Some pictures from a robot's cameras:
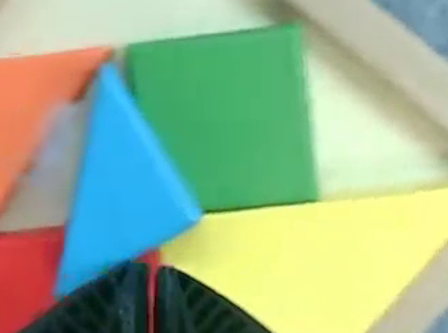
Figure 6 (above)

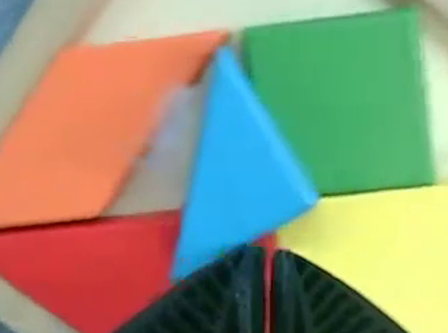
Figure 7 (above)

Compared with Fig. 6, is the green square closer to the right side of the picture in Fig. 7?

Yes.

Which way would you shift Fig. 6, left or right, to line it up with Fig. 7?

Right.

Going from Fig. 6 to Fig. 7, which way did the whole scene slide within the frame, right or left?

Right.

